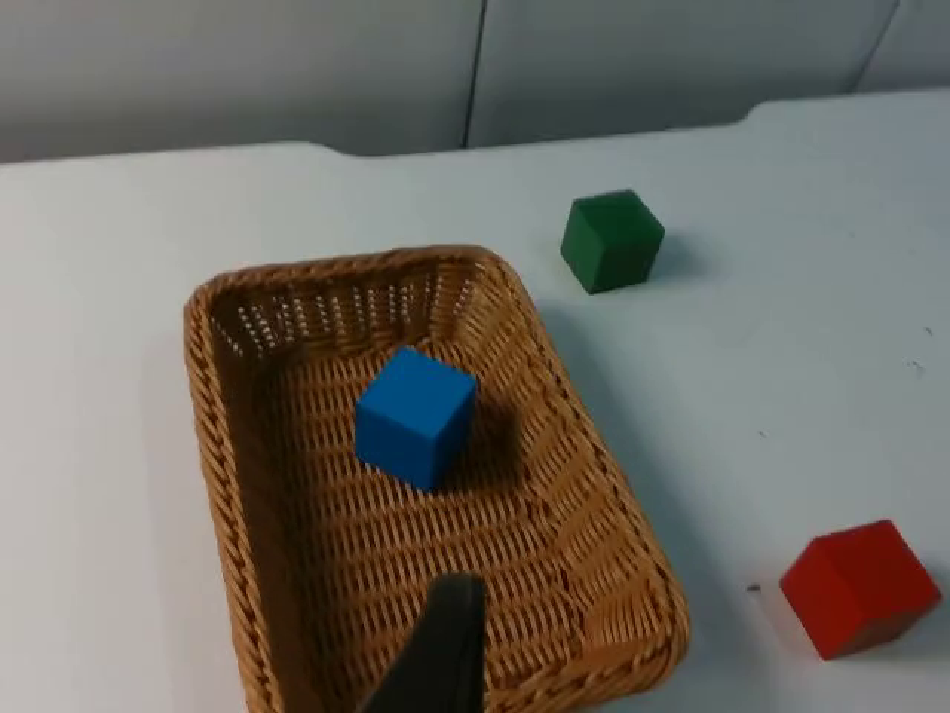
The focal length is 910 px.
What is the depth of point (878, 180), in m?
0.795
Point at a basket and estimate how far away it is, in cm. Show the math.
Position in the image: (595, 489)
Opposite edges: (214, 524), (609, 454)
Apparent span = √((609 − 214)² + (524 − 454)²) = 401 px
True span ≈ 20.0 cm
Distance = focal length × true span / apparent span = 910 × 20.0 / 401 = 45.4 cm
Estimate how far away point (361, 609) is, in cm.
46.2
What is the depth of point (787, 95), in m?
0.902
